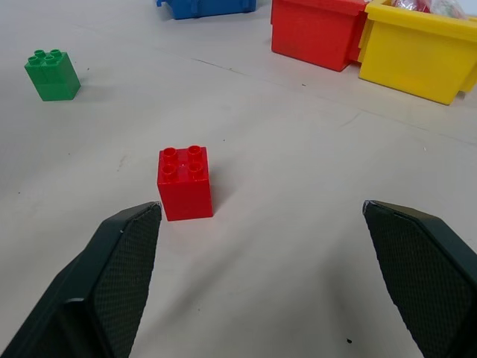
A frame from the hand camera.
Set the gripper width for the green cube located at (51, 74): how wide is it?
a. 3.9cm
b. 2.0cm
a

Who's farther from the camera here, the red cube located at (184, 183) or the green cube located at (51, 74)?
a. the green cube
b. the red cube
a

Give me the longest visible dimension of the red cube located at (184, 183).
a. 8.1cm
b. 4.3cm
b

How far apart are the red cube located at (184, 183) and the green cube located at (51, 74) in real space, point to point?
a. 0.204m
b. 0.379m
a

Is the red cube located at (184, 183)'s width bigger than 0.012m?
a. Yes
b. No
a

